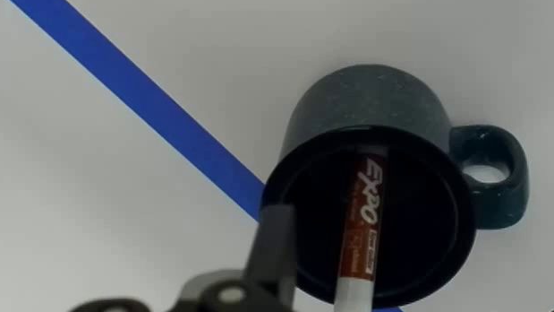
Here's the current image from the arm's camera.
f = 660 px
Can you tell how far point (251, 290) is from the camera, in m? 0.118
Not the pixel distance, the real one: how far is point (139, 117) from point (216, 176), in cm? 5.7
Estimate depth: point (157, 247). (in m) 0.442
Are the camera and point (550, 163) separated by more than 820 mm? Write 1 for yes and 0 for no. 0
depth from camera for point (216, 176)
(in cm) 40.9
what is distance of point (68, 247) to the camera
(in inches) 17.9
